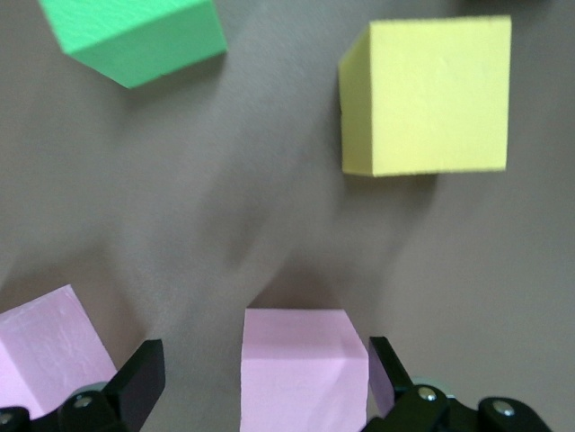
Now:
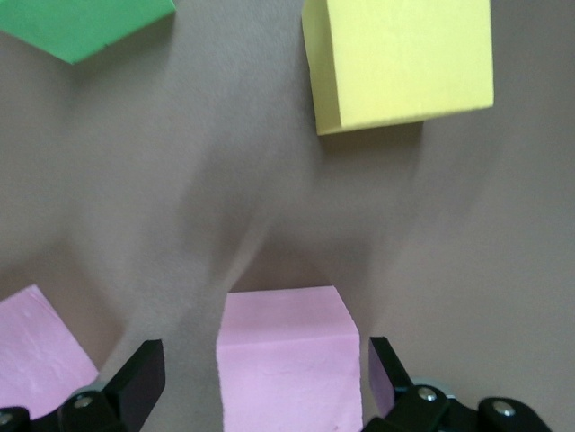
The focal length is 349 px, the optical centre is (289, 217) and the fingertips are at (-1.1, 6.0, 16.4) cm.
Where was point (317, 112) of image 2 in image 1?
[345, 152]
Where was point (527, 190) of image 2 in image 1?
[528, 240]
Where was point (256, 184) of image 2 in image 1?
[282, 211]
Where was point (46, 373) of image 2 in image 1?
[75, 369]
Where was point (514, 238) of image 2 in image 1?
[513, 282]
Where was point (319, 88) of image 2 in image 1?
[351, 134]
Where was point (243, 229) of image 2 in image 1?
[266, 250]
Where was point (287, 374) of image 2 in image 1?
[302, 390]
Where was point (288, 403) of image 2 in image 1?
[300, 417]
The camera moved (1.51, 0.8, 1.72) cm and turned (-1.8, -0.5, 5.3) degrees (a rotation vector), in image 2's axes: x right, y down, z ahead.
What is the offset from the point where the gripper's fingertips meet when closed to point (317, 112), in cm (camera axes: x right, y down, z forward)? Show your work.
In image 1: (345, 152)
Lens distortion: small
With the camera's turn undone = (345, 152) rotated by (1.8, 0.5, -5.3) degrees = (342, 135)
Disparity in x = 342 − 317 = 25 px
Pixels from centre = 342 − 289 = 53 px
Depth = (focal length × move right − pixels from centre × move ahead) / disparity = (349 × 1.51 − 53 × 1.72) / 25 = (526.99 − 91.16) / 25 = 435.83 / 25 = 17.4 cm
Right of the camera = (x − centre x) × depth / focal length = (317 − 289) × 17.4 / 349 = 1.4 cm
Down from the camera = (y − centre y) × depth / focal length = (112 − 217) × 17.4 / 349 = -5.2 cm
From the fingertips = (right, down, depth) − fingertips = (1.4, -5.2, 17.4) − (-1.1, 6.0, 16.4) = (2.5, -11.2, 1.0) cm
Is that point where the fingertips would close? no
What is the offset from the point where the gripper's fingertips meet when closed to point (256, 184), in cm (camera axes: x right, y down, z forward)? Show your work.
In image 1: (282, 211)
Lens distortion: small
With the camera's turn undone = (282, 211) rotated by (1.8, 0.5, -5.3) degrees = (284, 201)
Disparity in x = 284 − 256 = 28 px
Pixels from centre = 284 − 289 = -5 px
Depth = (focal length × move right − pixels from centre × move ahead) / disparity = (349 × 1.51 − (-5) × 1.72) / 28 = (526.99 − (-8.6)) / 28 = 535.59 / 28 = 19.1 cm
Right of the camera = (x − centre x) × depth / focal length = (256 − 289) × 19.1 / 349 = -1.8 cm
Down from the camera = (y − centre y) × depth / focal length = (184 − 217) × 19.1 / 349 = -1.8 cm
From the fingertips = (right, down, depth) − fingertips = (-1.8, -1.8, 19.1) − (-1.1, 6.0, 16.4) = (-0.7, -7.8, 2.7) cm
Is that point where the fingertips would close? no
